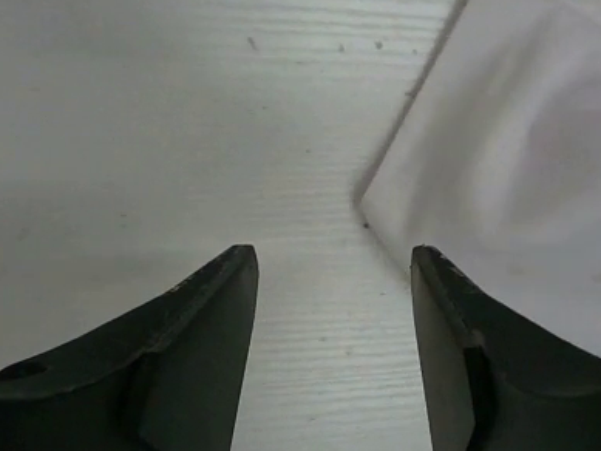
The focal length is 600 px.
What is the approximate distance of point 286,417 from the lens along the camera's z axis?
0.729 ft

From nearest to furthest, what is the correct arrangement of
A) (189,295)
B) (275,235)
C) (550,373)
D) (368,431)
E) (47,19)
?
(550,373)
(189,295)
(47,19)
(275,235)
(368,431)

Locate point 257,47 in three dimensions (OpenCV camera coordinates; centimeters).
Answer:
(-1.4, -5.9, 19.7)

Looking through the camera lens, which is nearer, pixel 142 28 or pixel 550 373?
pixel 550 373

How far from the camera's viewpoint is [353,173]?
0.211 meters

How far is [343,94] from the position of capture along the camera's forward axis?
8.08 inches

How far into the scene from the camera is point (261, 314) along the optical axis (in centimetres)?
21.3

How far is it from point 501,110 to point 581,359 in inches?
6.25

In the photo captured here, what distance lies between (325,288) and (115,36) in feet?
0.355

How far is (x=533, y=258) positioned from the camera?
231mm

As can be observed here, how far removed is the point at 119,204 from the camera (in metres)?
0.197

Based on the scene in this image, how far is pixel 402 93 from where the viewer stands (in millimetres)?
209

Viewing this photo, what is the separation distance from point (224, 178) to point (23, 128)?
0.062 metres

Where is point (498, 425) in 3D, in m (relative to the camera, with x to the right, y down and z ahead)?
(0.022, 0.022, 0.065)

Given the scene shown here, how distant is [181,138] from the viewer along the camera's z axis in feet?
0.648

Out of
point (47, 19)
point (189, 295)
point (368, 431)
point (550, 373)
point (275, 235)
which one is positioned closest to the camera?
point (550, 373)

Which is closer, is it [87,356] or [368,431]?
[87,356]

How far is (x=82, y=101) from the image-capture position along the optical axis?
19.0cm

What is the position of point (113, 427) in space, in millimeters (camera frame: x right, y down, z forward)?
(-20, 22, 69)

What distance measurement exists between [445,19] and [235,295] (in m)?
0.134

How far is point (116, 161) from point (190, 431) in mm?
117

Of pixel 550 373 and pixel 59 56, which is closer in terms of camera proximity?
pixel 550 373

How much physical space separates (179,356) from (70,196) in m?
0.119
